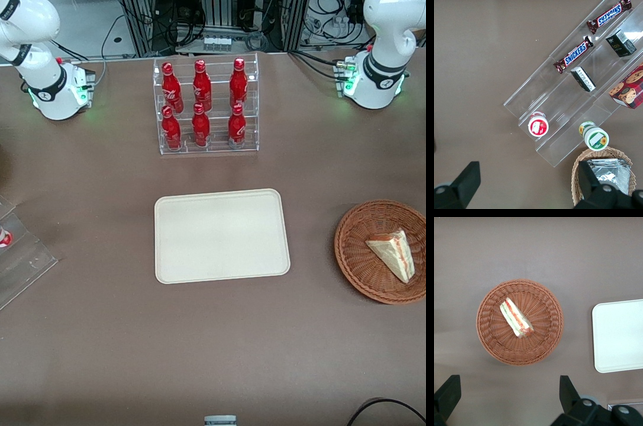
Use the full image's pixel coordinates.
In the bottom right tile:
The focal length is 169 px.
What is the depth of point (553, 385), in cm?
65.5
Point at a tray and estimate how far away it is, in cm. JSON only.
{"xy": [627, 334], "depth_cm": 63.3}
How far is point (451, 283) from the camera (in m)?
0.600
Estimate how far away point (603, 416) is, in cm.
9.9
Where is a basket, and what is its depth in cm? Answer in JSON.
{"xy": [489, 331], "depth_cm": 60.7}
